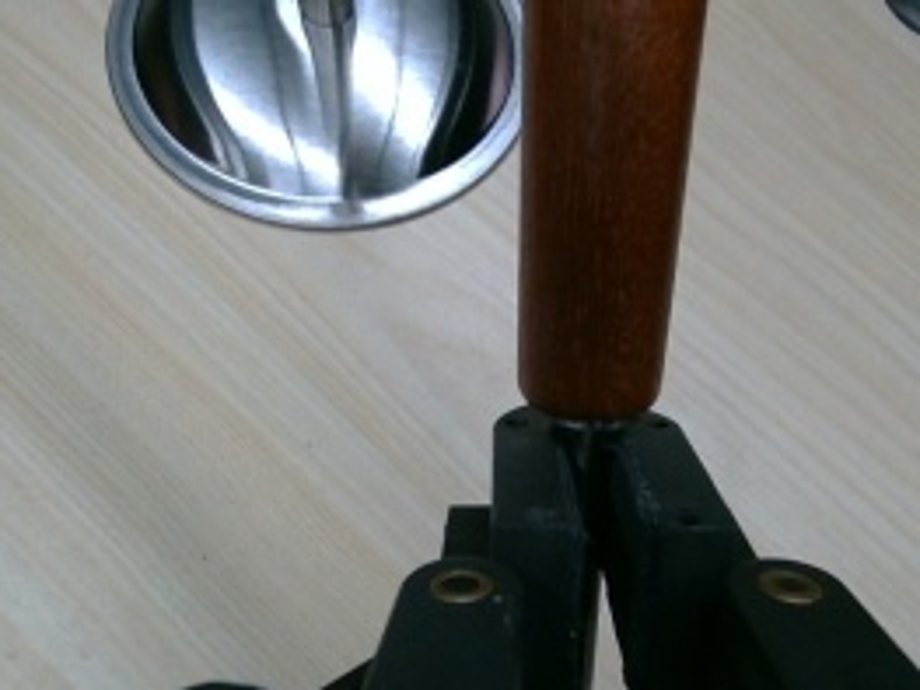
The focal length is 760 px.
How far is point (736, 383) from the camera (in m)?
0.253
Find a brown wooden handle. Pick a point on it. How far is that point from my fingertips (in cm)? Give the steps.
Where the fingertips would meet: pixel (573, 464), depth ≈ 11.2 cm
Brown wooden handle: pixel (610, 47), depth ≈ 7.1 cm
Forward = object depth − fingertip depth = 7.1 − 11.2 = -4.1 cm
Right of the fingertips ≈ 0.0 cm
Down from the fingertips ≈ -4.1 cm
Distance = √(forward² + right² + down²) = √((-4.1)² + 0.0² + (-4.1)²) = 5.8 cm
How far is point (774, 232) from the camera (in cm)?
27.5
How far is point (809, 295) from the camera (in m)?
0.269
